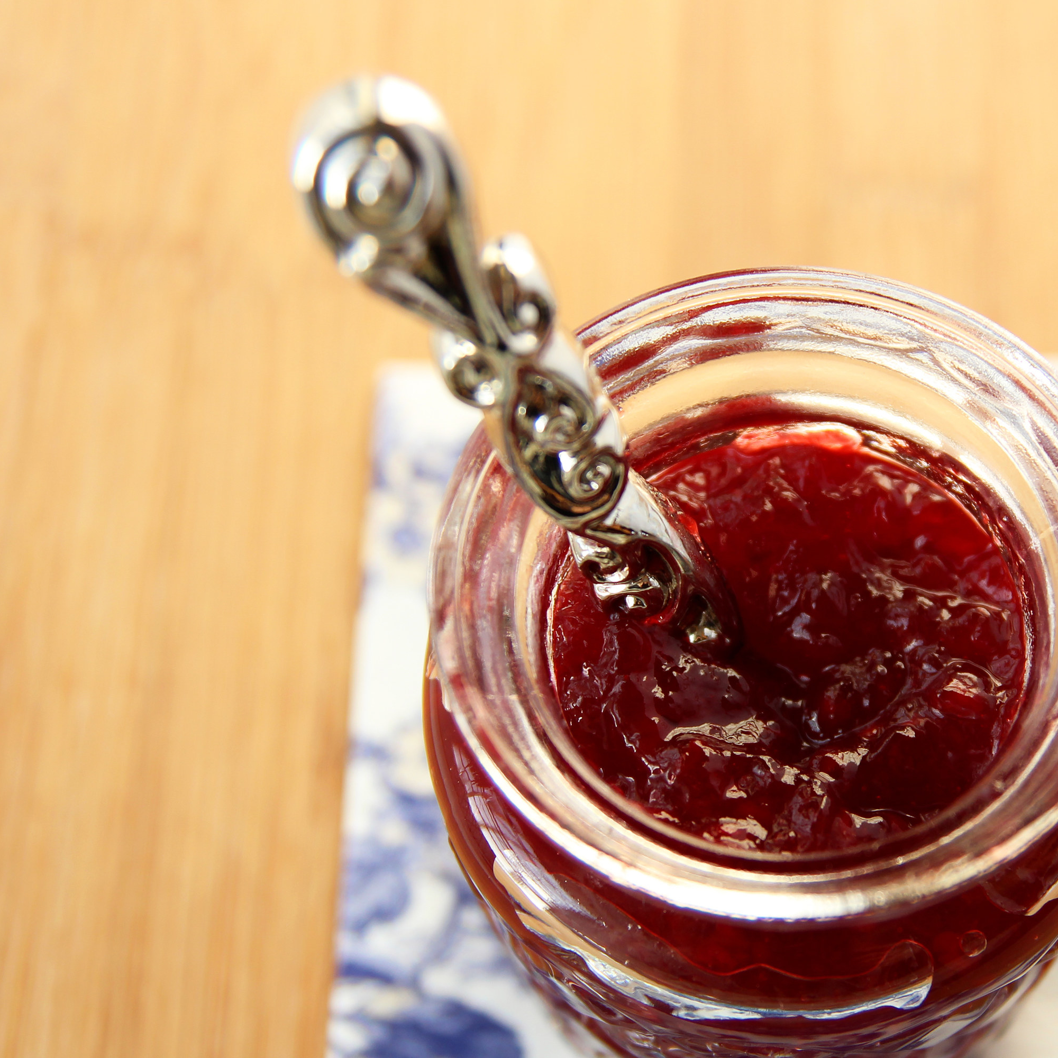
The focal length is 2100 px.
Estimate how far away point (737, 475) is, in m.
0.229
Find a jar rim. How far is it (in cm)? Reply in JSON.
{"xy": [843, 871], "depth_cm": 19.6}
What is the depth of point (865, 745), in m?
0.213
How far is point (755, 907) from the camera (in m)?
0.195
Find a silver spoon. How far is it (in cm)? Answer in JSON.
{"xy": [500, 343], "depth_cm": 17.4}
